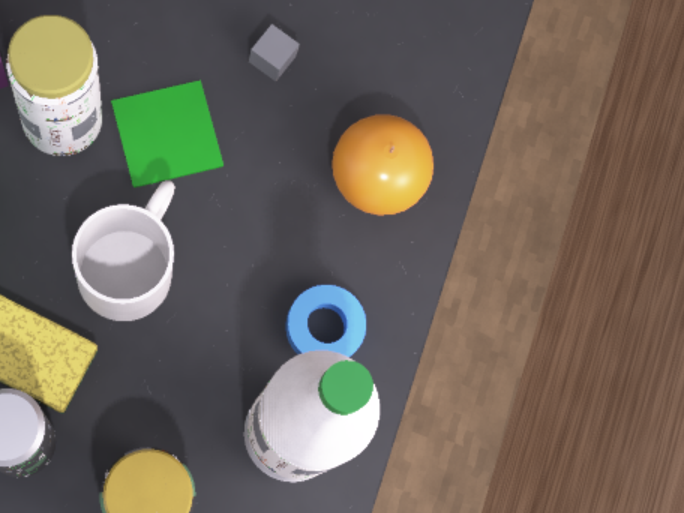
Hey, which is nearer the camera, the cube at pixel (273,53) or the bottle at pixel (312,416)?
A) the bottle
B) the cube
A
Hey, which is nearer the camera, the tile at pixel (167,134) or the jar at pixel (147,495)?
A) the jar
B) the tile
A
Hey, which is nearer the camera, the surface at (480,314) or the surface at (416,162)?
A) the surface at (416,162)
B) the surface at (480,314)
A
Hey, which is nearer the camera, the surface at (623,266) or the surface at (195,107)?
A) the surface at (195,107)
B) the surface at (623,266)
A
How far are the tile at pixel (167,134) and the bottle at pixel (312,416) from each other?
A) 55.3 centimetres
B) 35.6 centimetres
B
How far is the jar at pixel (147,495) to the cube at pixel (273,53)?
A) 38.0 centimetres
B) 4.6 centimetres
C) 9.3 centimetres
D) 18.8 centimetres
A
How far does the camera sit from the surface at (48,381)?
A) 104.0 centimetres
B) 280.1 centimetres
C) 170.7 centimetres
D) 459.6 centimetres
A
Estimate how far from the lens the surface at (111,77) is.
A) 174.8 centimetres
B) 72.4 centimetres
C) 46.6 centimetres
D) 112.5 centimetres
D
